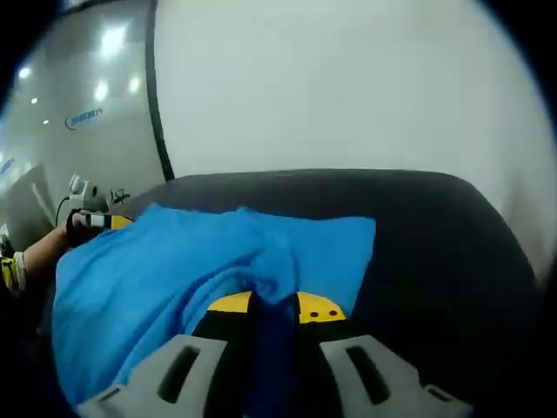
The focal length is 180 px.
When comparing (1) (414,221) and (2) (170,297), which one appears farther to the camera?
(1) (414,221)

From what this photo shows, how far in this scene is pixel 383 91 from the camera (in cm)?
29.3

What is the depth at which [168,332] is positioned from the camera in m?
0.09

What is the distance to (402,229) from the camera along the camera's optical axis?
0.16 m

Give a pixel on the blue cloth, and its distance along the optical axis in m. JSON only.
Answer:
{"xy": [174, 261], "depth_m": 0.160}

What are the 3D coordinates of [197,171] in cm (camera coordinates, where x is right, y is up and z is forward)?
(-37.2, 17.1, 79.0)

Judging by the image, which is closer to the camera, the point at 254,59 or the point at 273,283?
the point at 273,283

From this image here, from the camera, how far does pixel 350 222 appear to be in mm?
173

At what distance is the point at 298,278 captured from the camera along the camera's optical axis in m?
0.13

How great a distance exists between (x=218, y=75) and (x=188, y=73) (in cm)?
21.3

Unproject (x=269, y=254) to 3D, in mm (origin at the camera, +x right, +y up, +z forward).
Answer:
(-7, -40, 154)

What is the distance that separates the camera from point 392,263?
12.5 centimetres

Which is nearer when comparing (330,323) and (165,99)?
(330,323)

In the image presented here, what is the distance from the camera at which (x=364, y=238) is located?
0.15 m

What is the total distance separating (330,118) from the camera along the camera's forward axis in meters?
0.40

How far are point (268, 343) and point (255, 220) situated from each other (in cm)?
14.0

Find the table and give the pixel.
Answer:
(435, 235)

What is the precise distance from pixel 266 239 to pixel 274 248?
1.5cm

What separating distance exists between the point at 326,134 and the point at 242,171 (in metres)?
0.33
